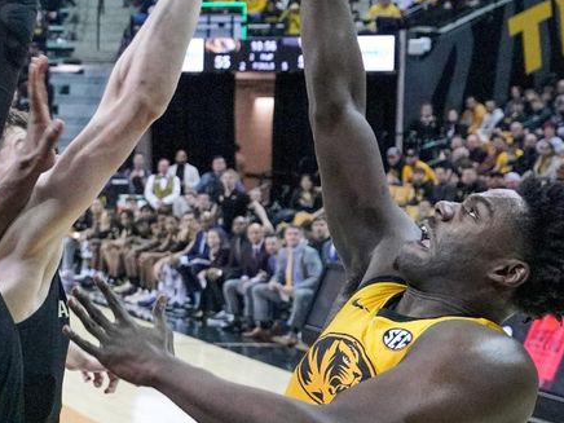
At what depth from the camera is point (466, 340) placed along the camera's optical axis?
2417 mm

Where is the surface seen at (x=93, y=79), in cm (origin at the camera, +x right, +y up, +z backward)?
(-296, 207, -1892)

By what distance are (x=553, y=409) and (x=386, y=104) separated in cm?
1017

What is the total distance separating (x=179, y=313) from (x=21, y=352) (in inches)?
401

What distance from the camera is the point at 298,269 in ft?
37.1

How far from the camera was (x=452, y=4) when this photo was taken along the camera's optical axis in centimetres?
1790

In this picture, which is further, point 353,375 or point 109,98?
point 109,98

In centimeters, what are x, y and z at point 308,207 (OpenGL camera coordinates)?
(31, 5, -1416)

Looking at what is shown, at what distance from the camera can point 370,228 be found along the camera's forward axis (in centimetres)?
311

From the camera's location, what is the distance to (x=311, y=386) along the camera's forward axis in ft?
8.84

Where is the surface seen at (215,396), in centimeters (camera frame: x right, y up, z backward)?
(-12, -34, -224)

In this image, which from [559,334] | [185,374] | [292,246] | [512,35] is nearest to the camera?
[185,374]

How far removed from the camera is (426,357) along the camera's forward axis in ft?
7.82

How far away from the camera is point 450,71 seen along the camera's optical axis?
700 inches

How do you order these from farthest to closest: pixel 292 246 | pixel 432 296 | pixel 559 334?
pixel 292 246, pixel 559 334, pixel 432 296

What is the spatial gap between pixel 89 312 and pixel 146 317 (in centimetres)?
1026

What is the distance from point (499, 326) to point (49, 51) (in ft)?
55.2

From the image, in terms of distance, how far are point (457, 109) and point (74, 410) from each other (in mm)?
10630

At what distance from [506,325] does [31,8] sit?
666cm

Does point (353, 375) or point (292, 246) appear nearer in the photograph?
point (353, 375)

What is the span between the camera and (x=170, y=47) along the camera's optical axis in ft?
10.2

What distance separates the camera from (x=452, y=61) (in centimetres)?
1775

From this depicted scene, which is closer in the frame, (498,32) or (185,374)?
(185,374)
